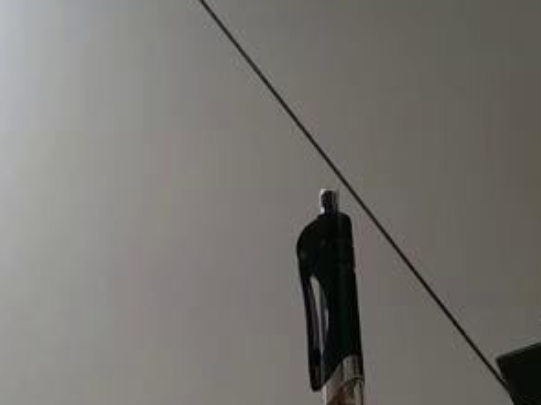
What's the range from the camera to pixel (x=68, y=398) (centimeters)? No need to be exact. It's about 54 centimeters away.
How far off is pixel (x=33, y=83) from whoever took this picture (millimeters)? About 654 millimeters.
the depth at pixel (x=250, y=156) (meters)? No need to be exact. Looks like 0.66 meters.
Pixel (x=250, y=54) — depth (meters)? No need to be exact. Roughly 0.71 meters from the viewpoint.
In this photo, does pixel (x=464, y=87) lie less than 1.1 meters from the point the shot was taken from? yes
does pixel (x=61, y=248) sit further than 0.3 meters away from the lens yes
